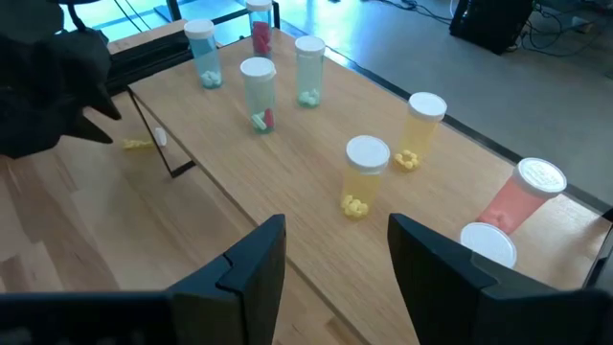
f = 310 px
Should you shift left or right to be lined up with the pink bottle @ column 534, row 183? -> right
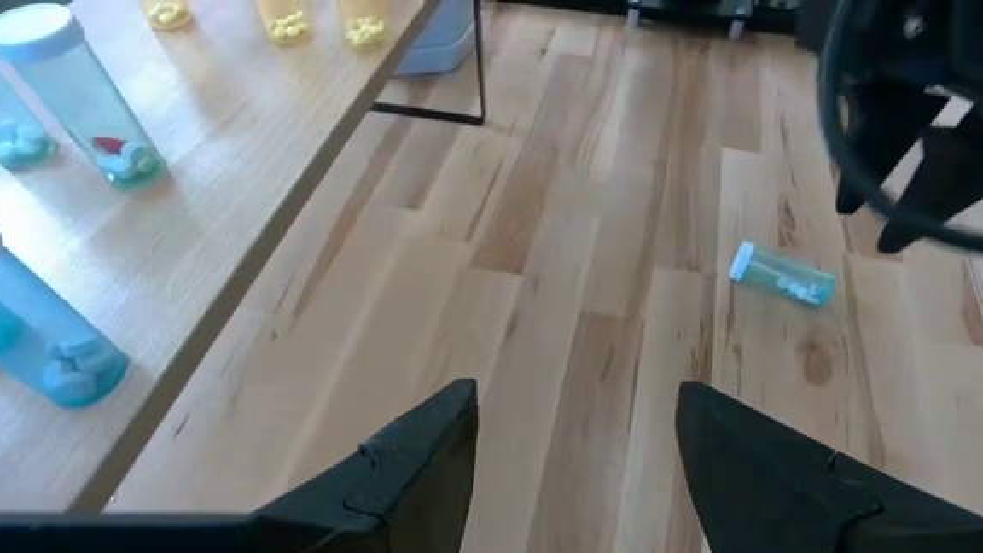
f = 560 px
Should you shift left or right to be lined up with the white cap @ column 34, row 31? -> left
